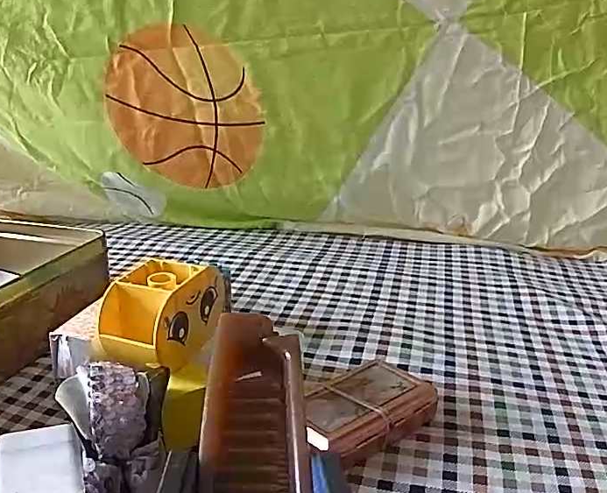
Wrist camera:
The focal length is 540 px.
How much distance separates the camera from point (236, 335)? From where the picture was taken, point (236, 335) is about 14 centimeters away.
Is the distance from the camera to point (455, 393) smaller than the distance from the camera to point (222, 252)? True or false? True.
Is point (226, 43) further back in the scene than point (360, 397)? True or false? True.
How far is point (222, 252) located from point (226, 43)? Straight-line distance, point (222, 252) to point (226, 43): 19 centimeters.
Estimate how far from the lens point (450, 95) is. The camera's distance to point (450, 95) comes out to 45 centimeters.
